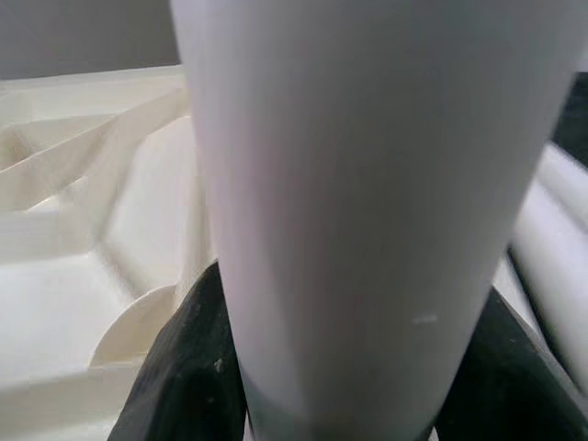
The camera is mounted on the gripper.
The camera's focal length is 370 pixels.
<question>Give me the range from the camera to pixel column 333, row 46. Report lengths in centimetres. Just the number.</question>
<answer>4.0</answer>
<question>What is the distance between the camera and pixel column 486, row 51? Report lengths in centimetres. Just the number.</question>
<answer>4.0</answer>
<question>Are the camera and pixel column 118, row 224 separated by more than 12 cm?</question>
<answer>yes</answer>
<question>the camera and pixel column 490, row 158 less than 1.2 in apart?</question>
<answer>no</answer>
